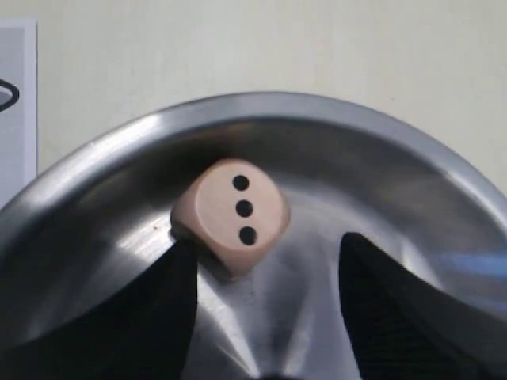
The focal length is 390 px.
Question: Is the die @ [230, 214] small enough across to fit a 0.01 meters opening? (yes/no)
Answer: No

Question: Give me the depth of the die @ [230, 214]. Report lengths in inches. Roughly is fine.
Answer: 5 inches

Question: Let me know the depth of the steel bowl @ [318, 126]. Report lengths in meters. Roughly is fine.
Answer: 0.12 meters

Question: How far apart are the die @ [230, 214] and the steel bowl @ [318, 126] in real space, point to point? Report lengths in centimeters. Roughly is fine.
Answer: 4 centimeters

